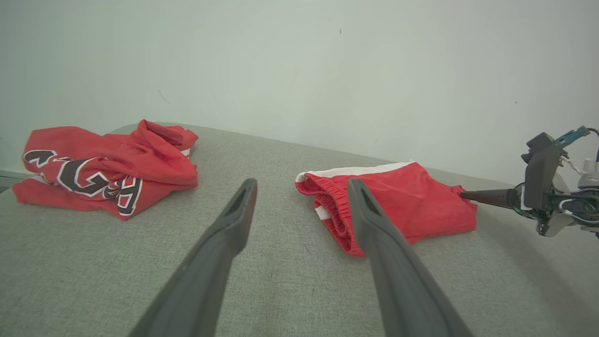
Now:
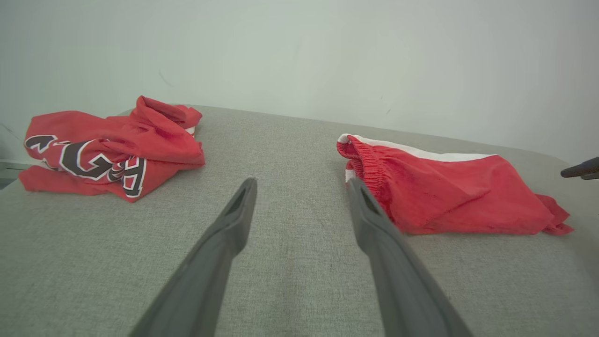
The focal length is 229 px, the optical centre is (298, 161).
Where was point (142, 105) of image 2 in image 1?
[143, 128]
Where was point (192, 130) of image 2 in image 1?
[187, 151]
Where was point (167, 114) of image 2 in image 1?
[165, 137]
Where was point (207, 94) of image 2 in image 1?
[203, 115]
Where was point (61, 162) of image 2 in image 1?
[58, 177]
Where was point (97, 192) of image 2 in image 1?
[91, 208]
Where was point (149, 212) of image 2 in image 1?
[140, 230]
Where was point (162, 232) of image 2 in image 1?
[151, 251]
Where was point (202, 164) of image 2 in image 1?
[195, 185]
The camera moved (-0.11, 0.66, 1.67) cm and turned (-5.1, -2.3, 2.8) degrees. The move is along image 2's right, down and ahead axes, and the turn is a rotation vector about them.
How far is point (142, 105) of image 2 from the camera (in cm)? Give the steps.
In image 1: (143, 128)
Lens distortion: small
Without the rotation = (143, 128) rotated by (5.1, 2.3, -2.8) degrees = (152, 115)
Parallax in x = 152 − 142 = 10 px
Pixels from centre = 152 − 298 = -146 px
Depth = (focal length × move right − pixels from centre × move ahead) / parallax = (229 × (-0.11) − (-146) × 1.67) / 10 = (-25.19 − (-243.82)) / 10 = 218.63 / 10 = 21.9 cm
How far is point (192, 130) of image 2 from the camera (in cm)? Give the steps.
In image 1: (187, 151)
Lens distortion: small
Without the rotation = (187, 151) rotated by (5.1, 2.3, -2.8) degrees = (197, 136)
Parallax in y = 136 − 130 = 6 px, too small to triangulate
Depth ≈ 28.9 cm
